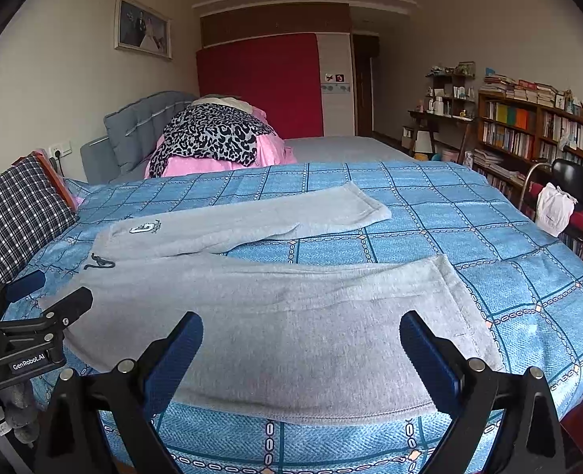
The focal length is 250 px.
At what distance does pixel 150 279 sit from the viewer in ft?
1.20

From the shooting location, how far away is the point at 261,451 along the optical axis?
0.15 metres

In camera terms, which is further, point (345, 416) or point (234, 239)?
point (234, 239)

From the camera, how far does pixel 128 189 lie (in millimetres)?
804

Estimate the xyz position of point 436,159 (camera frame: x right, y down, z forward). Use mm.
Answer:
(1929, -1066, 2761)

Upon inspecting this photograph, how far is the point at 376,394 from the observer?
18.2 cm

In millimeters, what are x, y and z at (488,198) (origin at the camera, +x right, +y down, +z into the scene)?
(572, -119, 537)

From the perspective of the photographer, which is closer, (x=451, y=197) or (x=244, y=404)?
(x=244, y=404)

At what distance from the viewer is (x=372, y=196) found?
626 millimetres

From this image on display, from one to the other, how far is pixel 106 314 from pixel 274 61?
3.80m

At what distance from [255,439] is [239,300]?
0.18 metres

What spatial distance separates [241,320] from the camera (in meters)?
0.28

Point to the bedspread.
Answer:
[521,271]

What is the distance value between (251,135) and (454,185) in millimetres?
949

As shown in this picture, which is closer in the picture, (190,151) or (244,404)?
(244,404)

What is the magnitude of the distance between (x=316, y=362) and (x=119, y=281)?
369 millimetres

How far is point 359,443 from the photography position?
150 mm

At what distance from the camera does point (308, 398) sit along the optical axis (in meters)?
0.19
